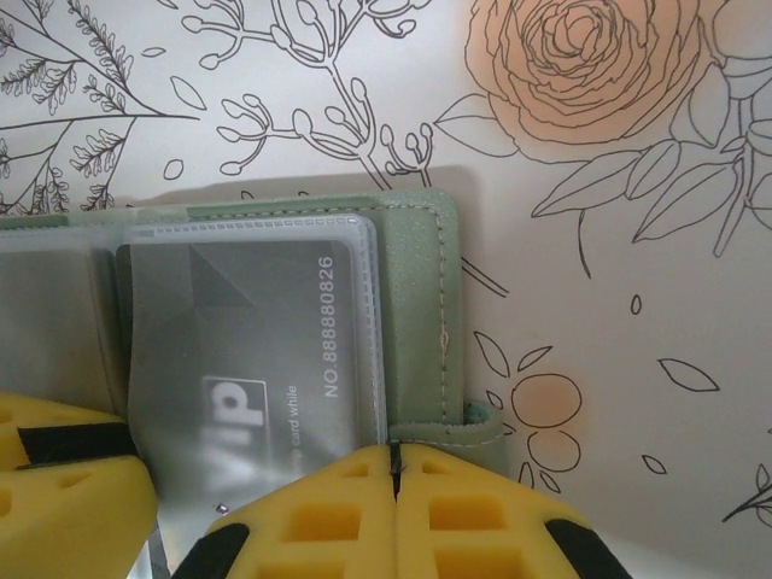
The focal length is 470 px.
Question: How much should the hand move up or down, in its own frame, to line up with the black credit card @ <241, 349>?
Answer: up 0.8 inches

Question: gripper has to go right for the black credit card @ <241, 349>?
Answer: no

